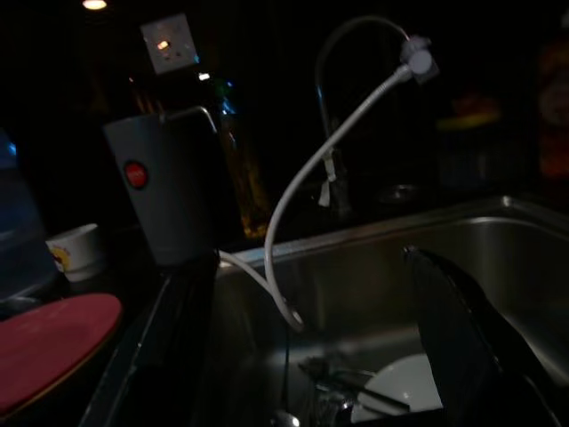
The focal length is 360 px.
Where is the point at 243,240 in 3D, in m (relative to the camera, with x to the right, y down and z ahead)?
(-0.073, 0.063, 0.647)

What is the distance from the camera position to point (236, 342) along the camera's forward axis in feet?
1.910

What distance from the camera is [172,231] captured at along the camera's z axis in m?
0.585

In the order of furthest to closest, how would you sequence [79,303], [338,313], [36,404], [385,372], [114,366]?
[338,313] → [385,372] → [79,303] → [36,404] → [114,366]

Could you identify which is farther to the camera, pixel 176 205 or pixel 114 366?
pixel 176 205

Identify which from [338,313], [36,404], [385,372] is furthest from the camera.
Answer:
[338,313]

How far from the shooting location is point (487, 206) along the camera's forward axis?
1.931 ft

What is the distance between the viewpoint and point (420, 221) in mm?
593

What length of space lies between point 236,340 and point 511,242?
0.450m

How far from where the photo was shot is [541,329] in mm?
509

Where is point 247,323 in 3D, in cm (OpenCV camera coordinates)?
(-6.0, 19.4, 59.1)

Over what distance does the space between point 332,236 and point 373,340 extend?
0.645ft

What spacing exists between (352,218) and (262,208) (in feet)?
0.525

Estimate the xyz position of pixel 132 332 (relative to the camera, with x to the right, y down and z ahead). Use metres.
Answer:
(-0.029, 0.025, 0.069)

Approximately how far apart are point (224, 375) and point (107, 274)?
0.278m

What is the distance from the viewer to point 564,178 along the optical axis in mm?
546

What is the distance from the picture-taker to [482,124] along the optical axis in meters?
0.590

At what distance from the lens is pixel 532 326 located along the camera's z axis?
0.523m

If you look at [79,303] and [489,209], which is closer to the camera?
[79,303]

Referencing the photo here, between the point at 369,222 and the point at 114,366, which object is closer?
the point at 114,366

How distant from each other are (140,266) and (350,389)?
407mm

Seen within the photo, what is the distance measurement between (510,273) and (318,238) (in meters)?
0.298

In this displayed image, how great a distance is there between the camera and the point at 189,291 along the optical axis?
3.09 inches
